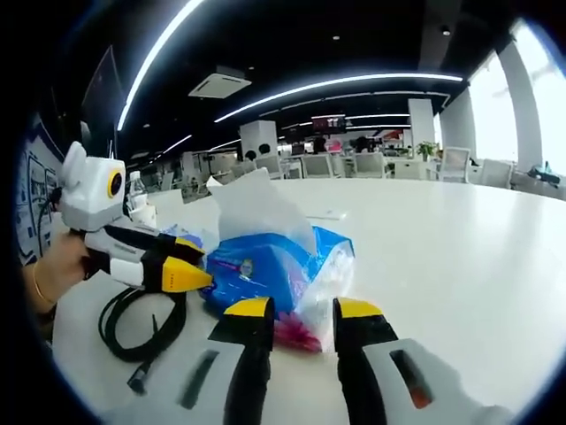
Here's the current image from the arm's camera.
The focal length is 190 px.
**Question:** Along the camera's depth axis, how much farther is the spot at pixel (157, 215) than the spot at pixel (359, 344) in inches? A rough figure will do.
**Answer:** 24

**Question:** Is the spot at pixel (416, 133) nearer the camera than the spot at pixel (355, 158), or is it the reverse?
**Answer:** spot at pixel (355, 158)

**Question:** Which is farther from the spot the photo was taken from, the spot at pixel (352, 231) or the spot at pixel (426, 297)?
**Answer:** spot at pixel (352, 231)

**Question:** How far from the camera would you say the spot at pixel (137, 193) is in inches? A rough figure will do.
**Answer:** 14

